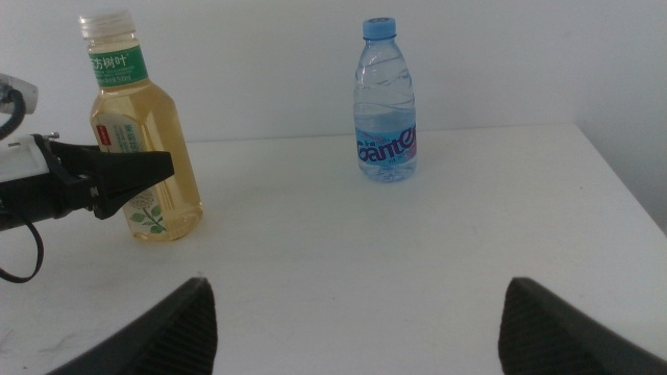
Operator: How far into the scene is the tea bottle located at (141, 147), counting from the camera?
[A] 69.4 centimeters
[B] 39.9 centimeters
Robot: B
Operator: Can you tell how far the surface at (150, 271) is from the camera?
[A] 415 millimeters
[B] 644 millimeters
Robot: A
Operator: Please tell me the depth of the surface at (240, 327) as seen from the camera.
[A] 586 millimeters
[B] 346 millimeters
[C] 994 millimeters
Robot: B
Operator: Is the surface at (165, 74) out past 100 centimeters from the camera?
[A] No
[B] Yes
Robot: A
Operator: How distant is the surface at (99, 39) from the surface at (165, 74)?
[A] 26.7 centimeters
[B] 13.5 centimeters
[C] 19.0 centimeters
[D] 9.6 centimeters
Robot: A
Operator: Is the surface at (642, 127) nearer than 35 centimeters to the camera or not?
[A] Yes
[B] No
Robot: B
